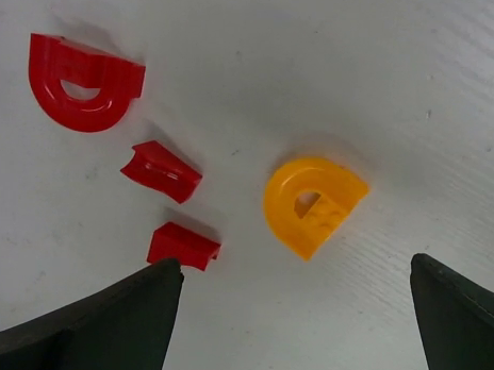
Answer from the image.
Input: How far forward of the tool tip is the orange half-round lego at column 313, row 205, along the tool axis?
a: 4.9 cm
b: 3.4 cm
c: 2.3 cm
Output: a
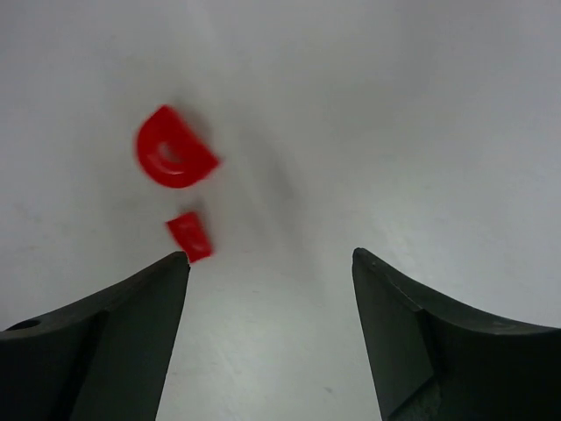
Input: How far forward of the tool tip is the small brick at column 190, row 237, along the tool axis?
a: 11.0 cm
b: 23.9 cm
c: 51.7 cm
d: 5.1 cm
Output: d
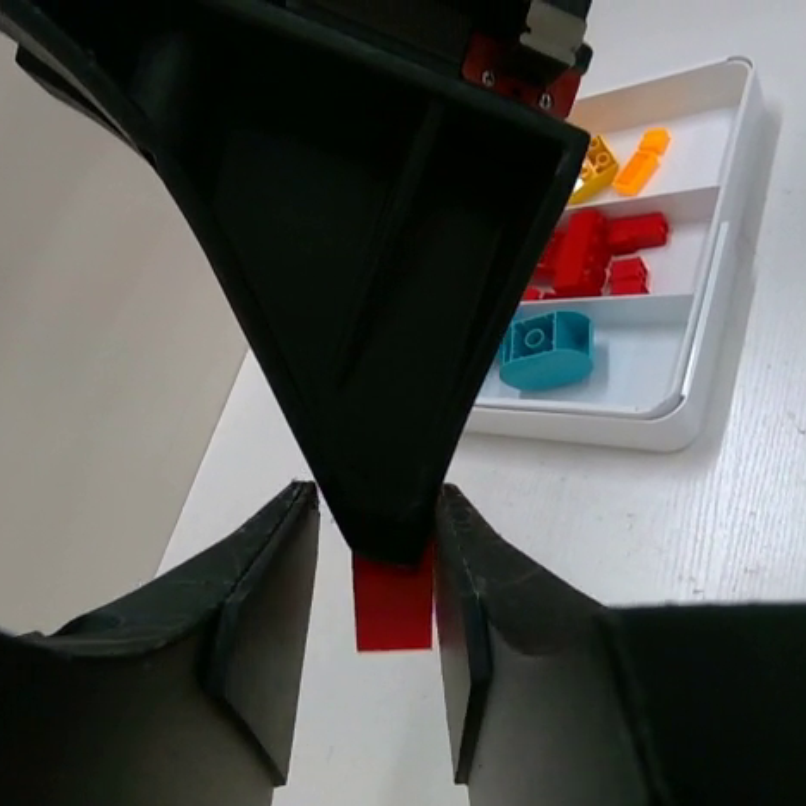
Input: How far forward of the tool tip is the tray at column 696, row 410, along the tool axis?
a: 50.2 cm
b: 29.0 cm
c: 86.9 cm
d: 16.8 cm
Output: d
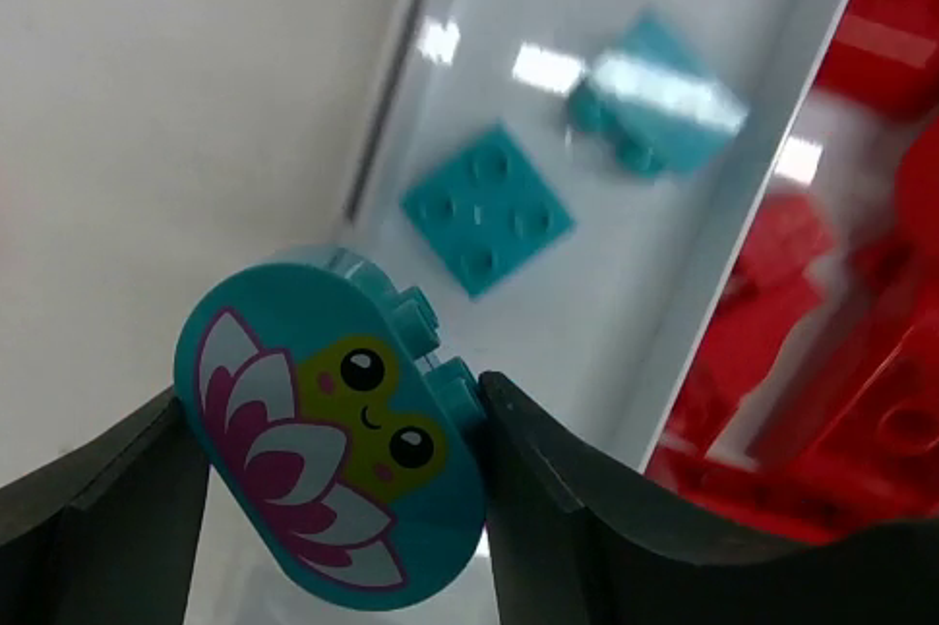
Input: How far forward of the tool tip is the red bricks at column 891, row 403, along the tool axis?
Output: 0.6 cm.
